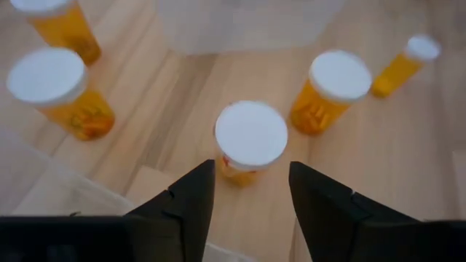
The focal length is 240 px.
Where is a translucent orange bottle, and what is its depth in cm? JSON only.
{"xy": [47, 83], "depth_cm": 14.7}
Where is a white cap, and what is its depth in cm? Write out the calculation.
Pixel: (251, 131)
Edges: (231, 104), (272, 162)
Span in the image = √((272 - 231)² + (162 - 104)²) = 71 px
Physical span ≈ 4.3 cm
Distance from the camera = focal length × physical span / span in the image = 240 × 4.3 / 71 = 14.5 cm
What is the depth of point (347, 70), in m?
0.167
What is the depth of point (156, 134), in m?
0.206
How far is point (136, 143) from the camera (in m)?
0.201
